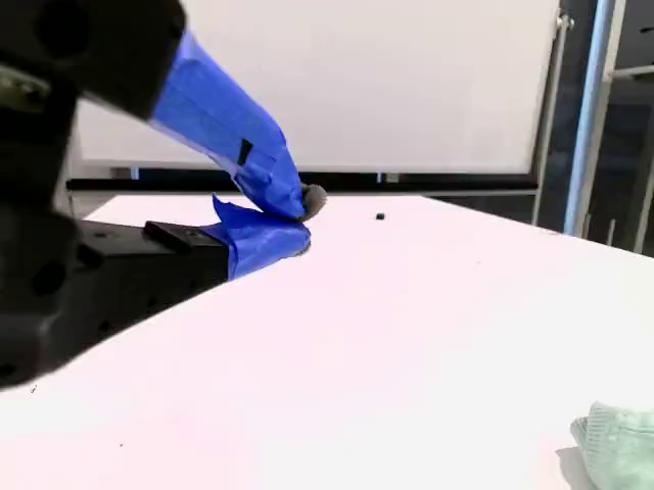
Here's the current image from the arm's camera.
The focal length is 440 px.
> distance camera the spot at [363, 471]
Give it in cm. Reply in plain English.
The range from the camera to the spot at [363, 471] is 15.0 centimetres.
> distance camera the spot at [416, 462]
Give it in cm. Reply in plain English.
The range from the camera to the spot at [416, 462] is 15.5 centimetres.
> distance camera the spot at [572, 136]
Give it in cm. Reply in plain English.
The range from the camera to the spot at [572, 136] is 159.4 centimetres.
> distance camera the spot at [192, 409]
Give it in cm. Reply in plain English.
The range from the camera to the spot at [192, 409] is 18.4 centimetres.
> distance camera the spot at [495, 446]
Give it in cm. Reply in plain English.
The range from the camera to the spot at [495, 446] is 16.6 centimetres.
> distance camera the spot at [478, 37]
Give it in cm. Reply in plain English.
The range from the camera to the spot at [478, 37] is 100.4 centimetres.
